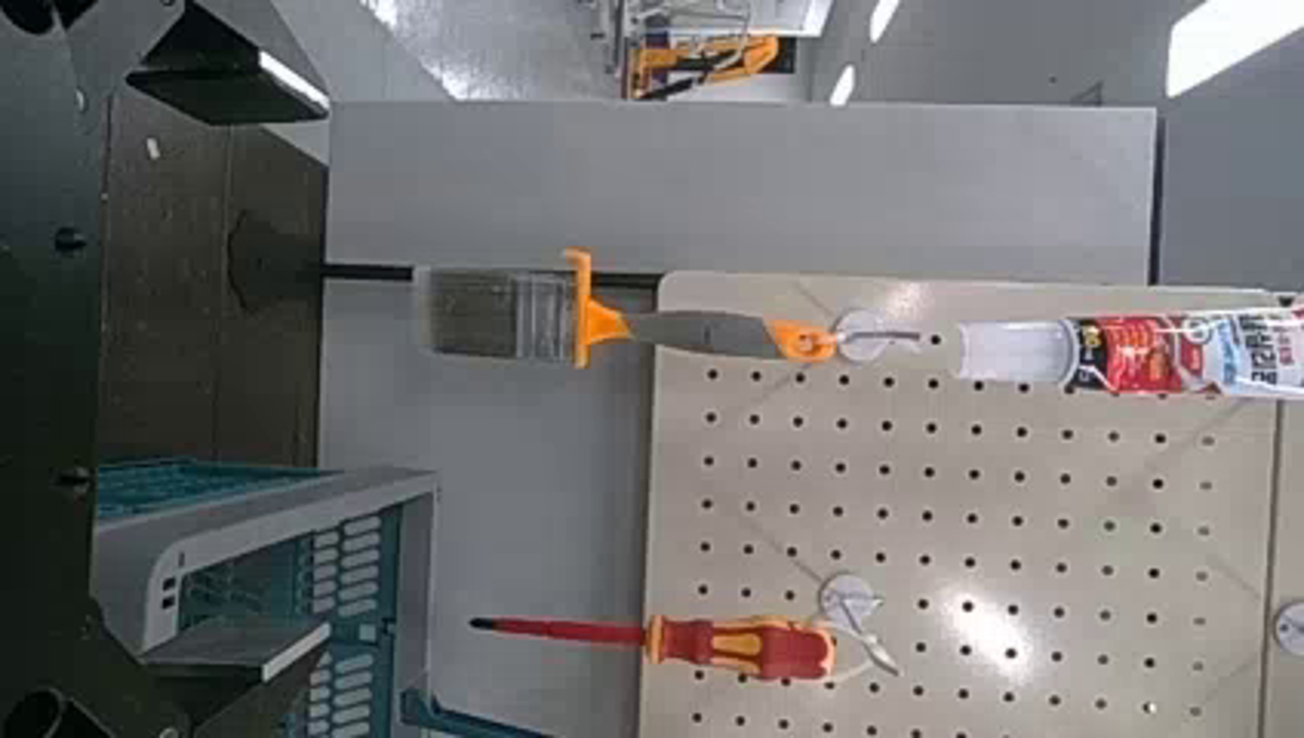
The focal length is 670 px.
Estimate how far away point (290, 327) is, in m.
0.473
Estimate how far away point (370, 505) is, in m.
0.287
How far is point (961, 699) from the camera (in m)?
0.434
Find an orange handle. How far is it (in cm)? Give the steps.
Pixel: (767, 650)
Endpoints: (647, 647), (834, 647)
Apparent size = 834 - 647 = 187 px
True size ~ 9.9 cm
Depth = focal length * true size / apparent size = 670 * 9.9 / 187 = 35.5 cm
